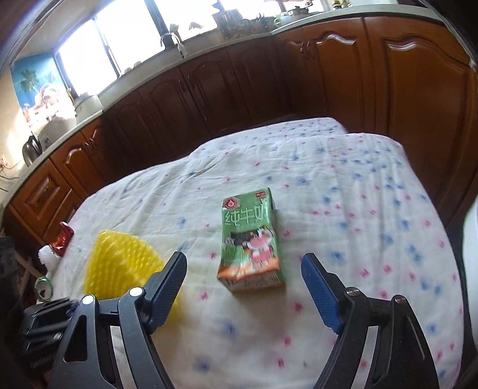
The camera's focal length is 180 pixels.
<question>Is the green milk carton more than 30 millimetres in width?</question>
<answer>Yes</answer>
